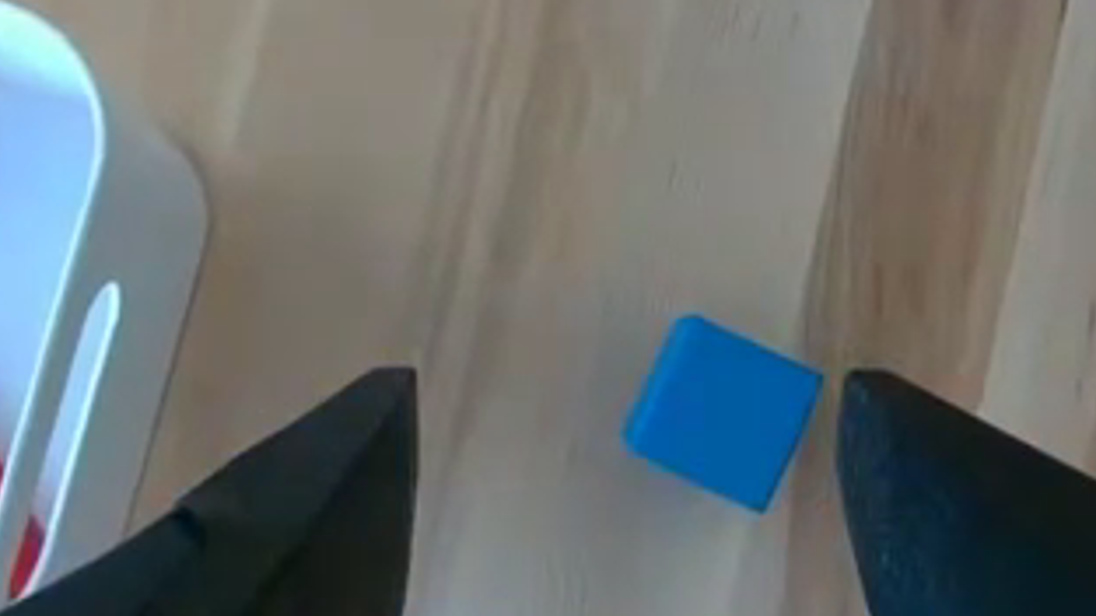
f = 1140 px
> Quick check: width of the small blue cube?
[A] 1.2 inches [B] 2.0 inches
[A]
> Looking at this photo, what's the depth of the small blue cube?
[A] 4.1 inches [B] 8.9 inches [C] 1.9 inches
[B]
